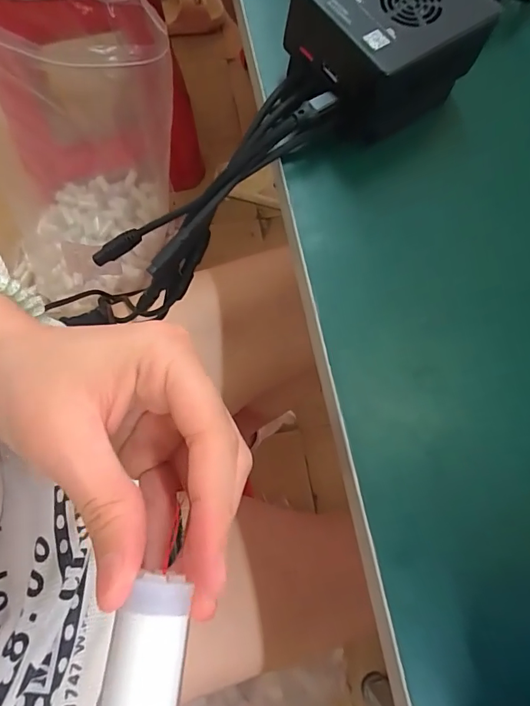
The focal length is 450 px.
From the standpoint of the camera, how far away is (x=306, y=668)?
727 millimetres

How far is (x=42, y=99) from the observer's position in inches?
21.59

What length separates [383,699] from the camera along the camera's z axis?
80.2 cm

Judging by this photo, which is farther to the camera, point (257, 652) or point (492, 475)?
point (257, 652)

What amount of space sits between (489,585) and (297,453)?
62.8 centimetres

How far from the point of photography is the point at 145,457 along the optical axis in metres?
0.172

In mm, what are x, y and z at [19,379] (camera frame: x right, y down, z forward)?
(-83, 9, 146)

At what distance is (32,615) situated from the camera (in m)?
0.262

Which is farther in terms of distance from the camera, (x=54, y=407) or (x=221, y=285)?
(x=221, y=285)

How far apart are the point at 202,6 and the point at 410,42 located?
1.279 metres

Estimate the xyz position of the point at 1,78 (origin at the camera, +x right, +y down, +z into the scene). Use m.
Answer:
(-0.325, -0.339, 0.516)

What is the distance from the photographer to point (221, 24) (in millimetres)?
1190

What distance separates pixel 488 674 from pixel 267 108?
0.349 metres

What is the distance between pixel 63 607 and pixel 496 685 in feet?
0.861

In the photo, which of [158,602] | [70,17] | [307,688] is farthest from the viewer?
[307,688]

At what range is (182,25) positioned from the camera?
1161 mm

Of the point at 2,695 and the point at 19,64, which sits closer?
the point at 2,695

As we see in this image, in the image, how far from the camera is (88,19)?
652 millimetres

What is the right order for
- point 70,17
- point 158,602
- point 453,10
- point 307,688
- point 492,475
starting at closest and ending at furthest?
1. point 158,602
2. point 453,10
3. point 492,475
4. point 70,17
5. point 307,688

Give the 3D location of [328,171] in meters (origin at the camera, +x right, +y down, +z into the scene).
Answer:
(0.038, -0.111, 0.270)

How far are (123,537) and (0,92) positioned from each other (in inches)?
25.39

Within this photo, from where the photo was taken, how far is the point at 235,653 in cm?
37.8

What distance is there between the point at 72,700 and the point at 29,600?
9.5 centimetres
